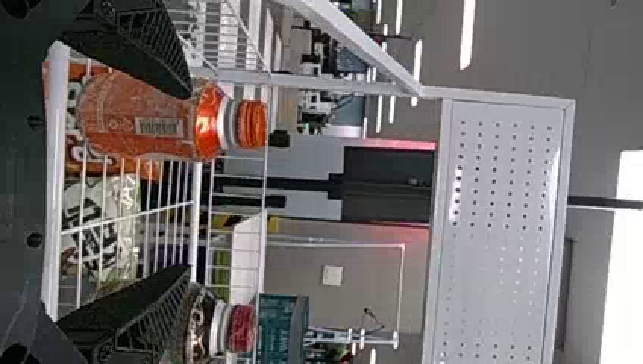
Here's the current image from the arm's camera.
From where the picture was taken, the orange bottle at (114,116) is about 229 millimetres away.
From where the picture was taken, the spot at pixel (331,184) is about 1362 millimetres away.
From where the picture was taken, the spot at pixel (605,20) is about 1990 millimetres away.
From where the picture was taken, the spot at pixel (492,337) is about 472 millimetres away.
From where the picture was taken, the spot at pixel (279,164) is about 2156 millimetres away.
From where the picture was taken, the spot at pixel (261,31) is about 4582 millimetres away.
